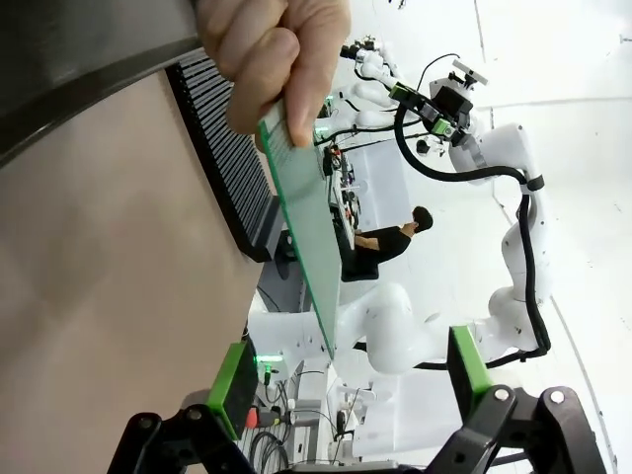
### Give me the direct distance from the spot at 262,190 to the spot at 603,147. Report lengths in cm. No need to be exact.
I get 531 cm.

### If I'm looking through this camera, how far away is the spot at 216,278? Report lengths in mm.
Maybe 497 mm.

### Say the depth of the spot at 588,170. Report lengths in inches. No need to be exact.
It's about 158 in away.

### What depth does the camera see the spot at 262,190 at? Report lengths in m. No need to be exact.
0.67 m from the camera.

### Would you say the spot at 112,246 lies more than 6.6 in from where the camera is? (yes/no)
yes

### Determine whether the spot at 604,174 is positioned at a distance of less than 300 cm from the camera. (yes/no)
no

